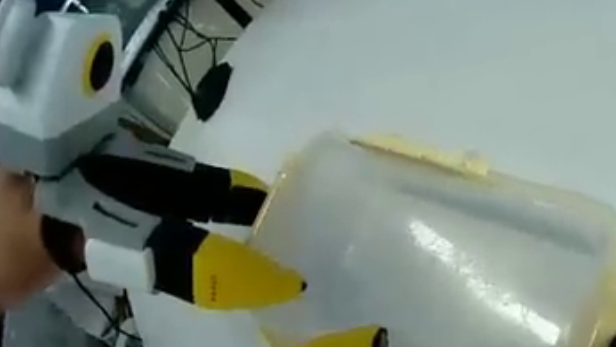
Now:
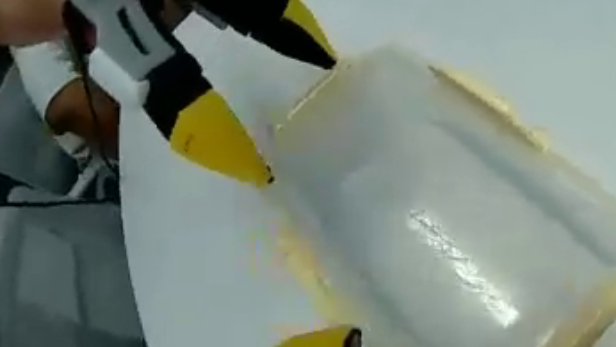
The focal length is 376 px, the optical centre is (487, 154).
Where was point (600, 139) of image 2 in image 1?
[549, 139]
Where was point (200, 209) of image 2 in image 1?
[218, 346]
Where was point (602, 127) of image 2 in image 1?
[547, 126]
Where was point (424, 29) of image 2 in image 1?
[355, 106]
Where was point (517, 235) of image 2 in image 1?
[502, 264]
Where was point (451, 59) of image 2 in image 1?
[387, 124]
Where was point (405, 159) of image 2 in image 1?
[375, 233]
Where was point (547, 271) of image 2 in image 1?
[544, 287]
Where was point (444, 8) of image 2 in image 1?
[366, 79]
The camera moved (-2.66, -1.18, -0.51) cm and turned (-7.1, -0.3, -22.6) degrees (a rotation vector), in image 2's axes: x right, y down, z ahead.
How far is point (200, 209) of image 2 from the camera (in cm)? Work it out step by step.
Same point in image 1: (218, 346)
Lens distortion: too large to triangulate
Estimated depth: about 25.5 cm
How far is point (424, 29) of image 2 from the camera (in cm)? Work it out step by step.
Same point in image 1: (355, 106)
Lens distortion: too large to triangulate
Estimated depth: about 30.3 cm
